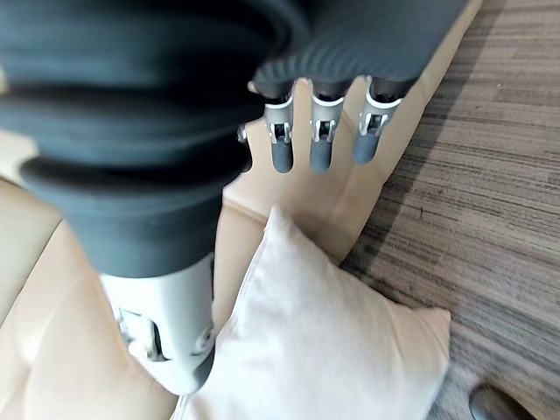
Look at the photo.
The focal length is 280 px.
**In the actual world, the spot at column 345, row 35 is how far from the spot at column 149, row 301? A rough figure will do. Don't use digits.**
three inches

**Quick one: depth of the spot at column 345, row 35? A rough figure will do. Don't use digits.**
three inches

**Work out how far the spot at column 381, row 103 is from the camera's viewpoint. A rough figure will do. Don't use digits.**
five inches

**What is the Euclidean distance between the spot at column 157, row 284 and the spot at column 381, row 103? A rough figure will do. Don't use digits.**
five inches

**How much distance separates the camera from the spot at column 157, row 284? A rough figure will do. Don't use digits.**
three inches

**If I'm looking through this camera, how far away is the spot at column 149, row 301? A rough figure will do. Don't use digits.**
three inches

